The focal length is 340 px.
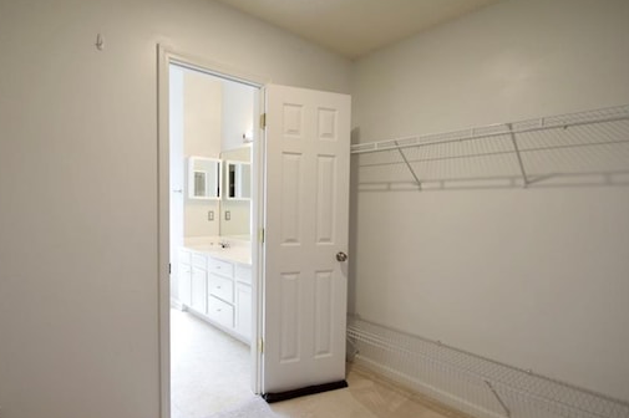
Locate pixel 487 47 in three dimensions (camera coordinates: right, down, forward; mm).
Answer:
(1051, -981, 2140)

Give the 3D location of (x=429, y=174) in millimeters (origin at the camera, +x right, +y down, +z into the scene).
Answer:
(782, -231, 2364)

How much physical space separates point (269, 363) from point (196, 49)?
79.9 inches

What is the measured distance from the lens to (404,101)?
2.54m

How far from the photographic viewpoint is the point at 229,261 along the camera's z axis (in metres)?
3.13

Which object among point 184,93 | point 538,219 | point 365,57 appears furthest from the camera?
point 184,93

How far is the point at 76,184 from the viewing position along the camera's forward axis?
1.56 metres

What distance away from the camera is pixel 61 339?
152 cm

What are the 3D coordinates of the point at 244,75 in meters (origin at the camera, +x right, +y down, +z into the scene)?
(-0.45, -0.85, 2.16)

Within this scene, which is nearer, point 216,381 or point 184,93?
point 216,381

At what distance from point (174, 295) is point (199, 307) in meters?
0.86

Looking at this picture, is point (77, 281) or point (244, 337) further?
point (244, 337)

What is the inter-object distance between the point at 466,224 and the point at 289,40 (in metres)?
1.75

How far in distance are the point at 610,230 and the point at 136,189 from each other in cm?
240

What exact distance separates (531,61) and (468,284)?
1.35 m

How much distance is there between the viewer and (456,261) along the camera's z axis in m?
2.25

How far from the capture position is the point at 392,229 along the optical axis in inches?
101

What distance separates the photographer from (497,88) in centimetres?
210

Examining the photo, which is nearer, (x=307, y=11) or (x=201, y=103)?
(x=307, y=11)

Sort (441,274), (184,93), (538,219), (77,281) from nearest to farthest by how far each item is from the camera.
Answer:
1. (77,281)
2. (538,219)
3. (441,274)
4. (184,93)

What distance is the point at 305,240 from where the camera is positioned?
2331mm

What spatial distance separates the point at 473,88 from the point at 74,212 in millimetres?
2366

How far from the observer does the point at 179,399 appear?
7.17 feet
